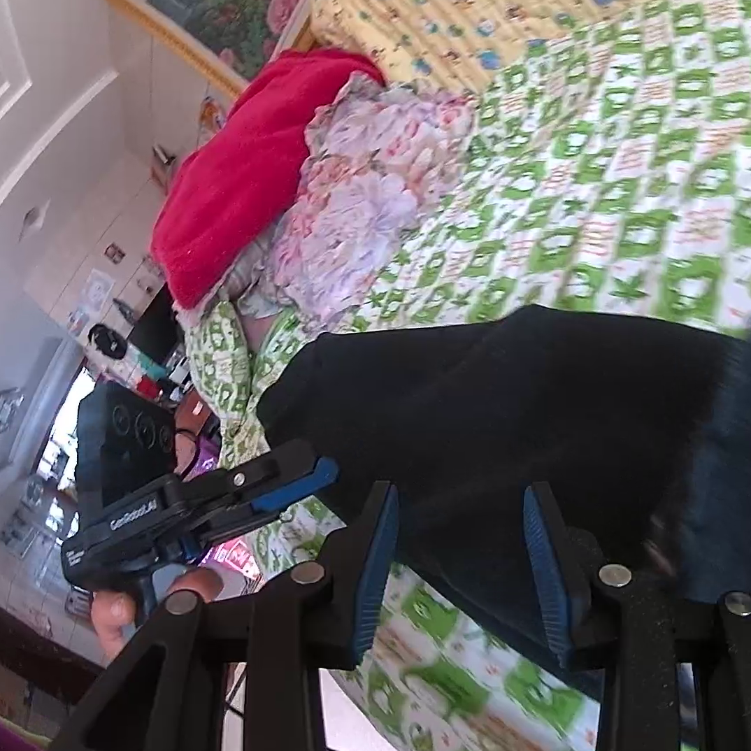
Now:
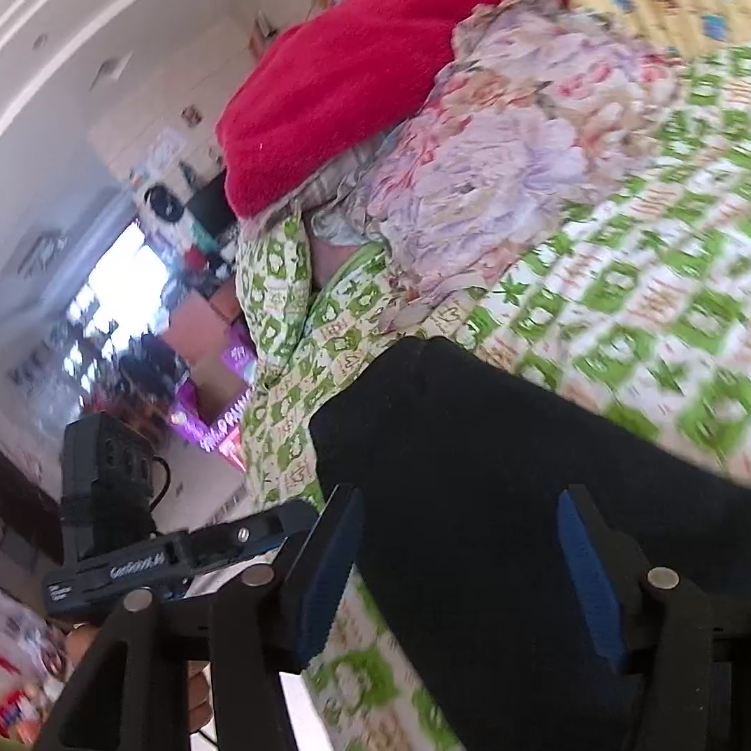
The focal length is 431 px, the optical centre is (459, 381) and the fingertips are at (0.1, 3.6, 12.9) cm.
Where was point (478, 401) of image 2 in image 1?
[357, 364]
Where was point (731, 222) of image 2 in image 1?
[498, 195]
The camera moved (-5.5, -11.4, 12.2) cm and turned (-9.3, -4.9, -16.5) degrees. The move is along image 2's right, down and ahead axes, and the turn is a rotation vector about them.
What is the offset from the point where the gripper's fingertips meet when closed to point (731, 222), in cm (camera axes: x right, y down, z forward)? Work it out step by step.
Same point in image 1: (498, 195)
Lens distortion: too large to triangulate
Estimated depth ≈ 24.2 cm
Right of the camera ≈ 19.0 cm
Down from the camera ≈ -11.1 cm
From the fingertips = (right, down, depth) - fingertips = (19.0, -11.1, 24.2) - (0.1, 3.6, 12.9) = (18.9, -14.7, 11.3) cm
If I closed now, would that point be between the fingertips? no
